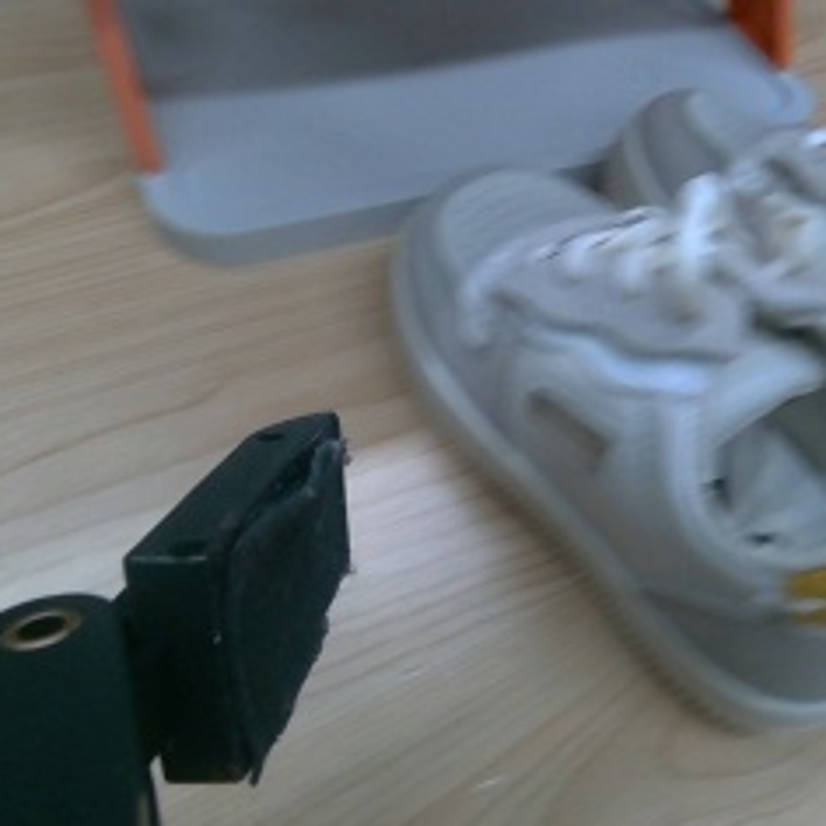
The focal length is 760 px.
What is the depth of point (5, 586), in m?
0.162
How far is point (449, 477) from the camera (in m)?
0.192
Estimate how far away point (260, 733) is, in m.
0.073
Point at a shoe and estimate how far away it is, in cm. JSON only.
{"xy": [656, 383], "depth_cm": 14.7}
